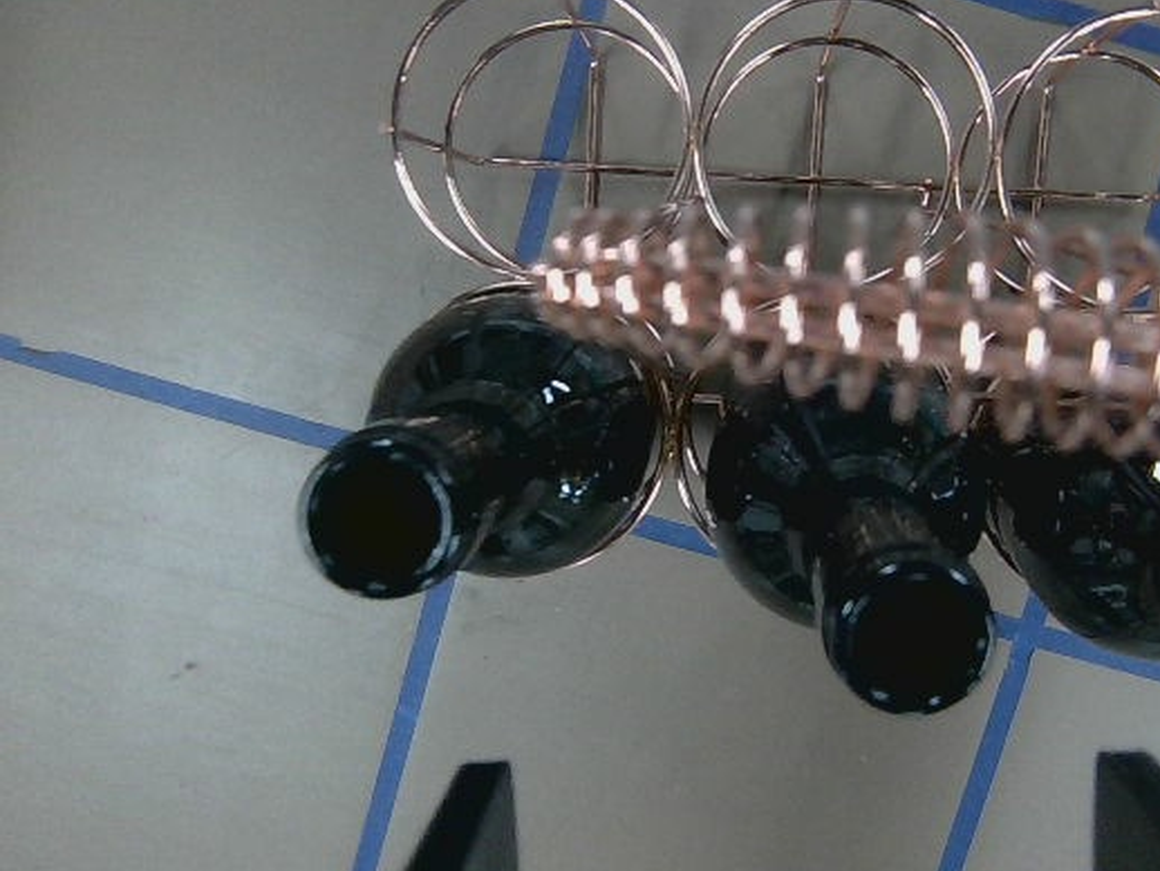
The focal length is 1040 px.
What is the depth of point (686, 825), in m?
0.43
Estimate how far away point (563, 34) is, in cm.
40.3
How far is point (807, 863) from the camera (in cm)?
43.6
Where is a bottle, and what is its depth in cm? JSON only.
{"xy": [504, 460], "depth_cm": 20.0}
